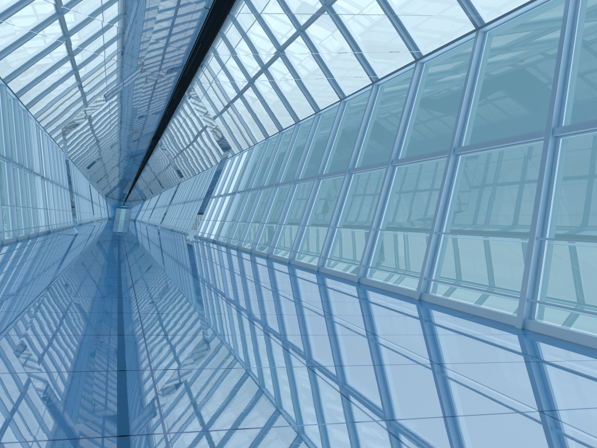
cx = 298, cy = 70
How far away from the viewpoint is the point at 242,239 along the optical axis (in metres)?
18.1

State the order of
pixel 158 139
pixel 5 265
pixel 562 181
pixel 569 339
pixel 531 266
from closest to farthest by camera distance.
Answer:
pixel 569 339, pixel 531 266, pixel 5 265, pixel 158 139, pixel 562 181

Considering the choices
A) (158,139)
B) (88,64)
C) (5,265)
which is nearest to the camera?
(5,265)

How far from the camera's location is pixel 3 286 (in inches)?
229

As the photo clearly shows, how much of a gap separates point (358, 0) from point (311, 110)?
29.5 ft

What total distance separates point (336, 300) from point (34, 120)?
59.4ft

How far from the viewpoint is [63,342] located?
349 centimetres

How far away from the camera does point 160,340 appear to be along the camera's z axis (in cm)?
371

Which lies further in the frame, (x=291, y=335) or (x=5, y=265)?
(x=5, y=265)

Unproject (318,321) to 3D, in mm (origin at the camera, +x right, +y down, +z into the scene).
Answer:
(201, 2510, 4938)

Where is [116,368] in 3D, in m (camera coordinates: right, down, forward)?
(-1.09, 1.80, 2.98)

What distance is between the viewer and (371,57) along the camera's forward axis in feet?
32.5

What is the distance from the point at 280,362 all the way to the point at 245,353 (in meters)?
0.31

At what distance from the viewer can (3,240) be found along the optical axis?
40.4 feet

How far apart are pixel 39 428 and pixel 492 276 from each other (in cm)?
4537

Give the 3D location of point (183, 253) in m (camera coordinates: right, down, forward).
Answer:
(-3.14, 5.03, 13.55)

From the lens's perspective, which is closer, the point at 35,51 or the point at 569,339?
the point at 569,339

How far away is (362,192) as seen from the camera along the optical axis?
1340 inches

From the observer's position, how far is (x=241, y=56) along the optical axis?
28.7 feet

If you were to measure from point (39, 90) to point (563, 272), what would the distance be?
46.7 metres

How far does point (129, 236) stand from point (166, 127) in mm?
9745

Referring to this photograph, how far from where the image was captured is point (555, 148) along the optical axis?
6.12m

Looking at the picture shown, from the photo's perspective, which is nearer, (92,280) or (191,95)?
(92,280)
